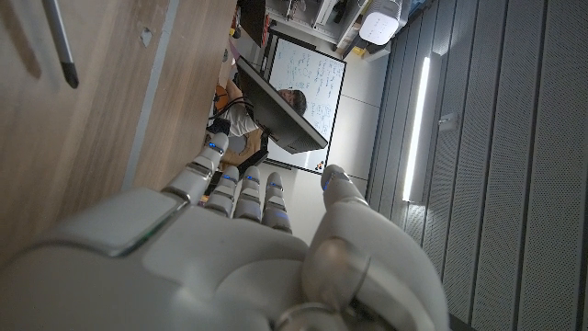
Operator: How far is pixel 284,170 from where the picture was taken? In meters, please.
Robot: 2.24
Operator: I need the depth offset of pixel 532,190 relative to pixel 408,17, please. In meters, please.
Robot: -1.15
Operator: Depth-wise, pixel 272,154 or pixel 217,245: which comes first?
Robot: pixel 217,245
